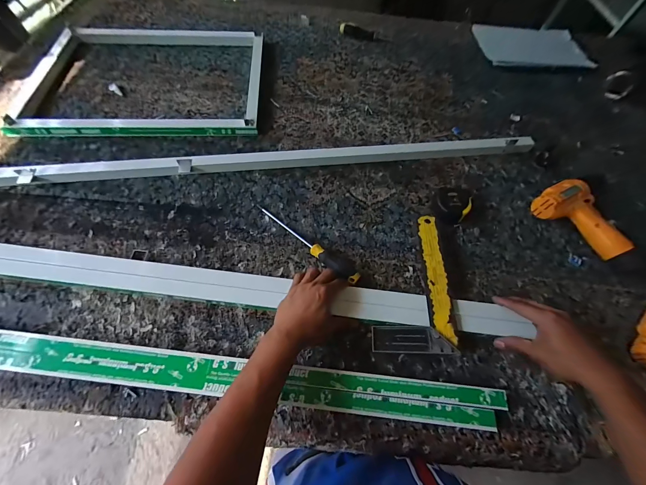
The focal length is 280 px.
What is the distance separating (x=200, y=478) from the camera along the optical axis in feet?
0.83

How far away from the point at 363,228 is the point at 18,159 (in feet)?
2.47

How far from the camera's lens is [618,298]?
504 mm

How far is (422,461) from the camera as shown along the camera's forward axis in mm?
369

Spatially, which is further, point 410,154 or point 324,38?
point 324,38

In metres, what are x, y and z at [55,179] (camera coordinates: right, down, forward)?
(-0.545, -0.128, 0.569)

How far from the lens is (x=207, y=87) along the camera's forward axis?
0.73 metres

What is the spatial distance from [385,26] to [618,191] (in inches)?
31.28

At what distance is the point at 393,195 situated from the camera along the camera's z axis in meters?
0.60

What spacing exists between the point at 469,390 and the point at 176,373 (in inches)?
16.31

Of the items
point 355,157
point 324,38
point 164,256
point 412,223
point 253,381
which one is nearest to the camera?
point 253,381

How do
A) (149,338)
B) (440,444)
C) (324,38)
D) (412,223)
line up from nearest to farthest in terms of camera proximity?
(440,444) < (149,338) < (412,223) < (324,38)

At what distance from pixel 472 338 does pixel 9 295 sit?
768 millimetres

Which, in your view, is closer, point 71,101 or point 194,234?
point 194,234

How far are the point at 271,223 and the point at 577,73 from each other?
1.00 meters

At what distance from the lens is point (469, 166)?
0.65 metres

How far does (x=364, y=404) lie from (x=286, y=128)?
1.969 feet

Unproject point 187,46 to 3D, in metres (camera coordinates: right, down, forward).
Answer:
(-0.402, -0.582, 0.830)

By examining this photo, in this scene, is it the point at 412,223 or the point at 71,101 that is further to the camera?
the point at 71,101

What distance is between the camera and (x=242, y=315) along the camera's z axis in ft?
1.52

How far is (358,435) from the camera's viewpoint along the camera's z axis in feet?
1.28

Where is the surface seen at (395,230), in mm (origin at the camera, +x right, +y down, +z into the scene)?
(143, -23, 553)

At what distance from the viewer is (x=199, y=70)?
768mm
